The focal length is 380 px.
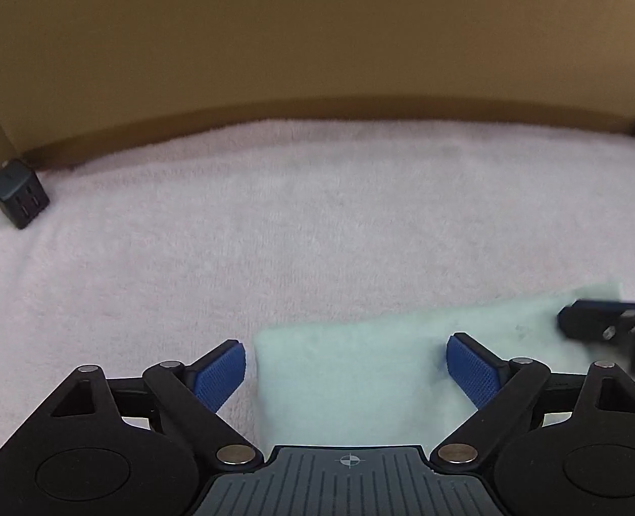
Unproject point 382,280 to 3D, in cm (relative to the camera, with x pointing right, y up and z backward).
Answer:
(3.6, -1.3, -20.8)

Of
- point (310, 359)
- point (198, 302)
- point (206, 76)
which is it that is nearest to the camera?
point (310, 359)

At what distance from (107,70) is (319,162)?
18.1 cm

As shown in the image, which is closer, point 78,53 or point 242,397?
point 242,397

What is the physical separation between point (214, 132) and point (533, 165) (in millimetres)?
261

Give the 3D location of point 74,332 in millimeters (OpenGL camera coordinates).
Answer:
(-148, -45, -194)

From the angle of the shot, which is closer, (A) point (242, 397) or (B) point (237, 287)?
(A) point (242, 397)

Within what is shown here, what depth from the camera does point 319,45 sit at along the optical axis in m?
0.237

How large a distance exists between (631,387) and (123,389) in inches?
5.28

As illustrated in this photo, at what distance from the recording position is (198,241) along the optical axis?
23.2cm

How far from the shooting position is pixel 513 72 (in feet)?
0.819

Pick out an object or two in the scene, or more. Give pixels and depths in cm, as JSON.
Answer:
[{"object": "cardboard wall", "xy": [321, 11], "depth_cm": 21.5}, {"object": "folded pale-green cloth", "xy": [356, 385], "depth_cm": 15.1}, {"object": "pink-towelled counter", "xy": [280, 224], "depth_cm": 23.7}]

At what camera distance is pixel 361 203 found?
0.244m

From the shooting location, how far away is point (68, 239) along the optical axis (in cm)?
23.9

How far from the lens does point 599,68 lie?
0.233 metres

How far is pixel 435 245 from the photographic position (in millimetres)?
222

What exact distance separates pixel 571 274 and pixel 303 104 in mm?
229

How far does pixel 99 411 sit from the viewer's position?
71mm
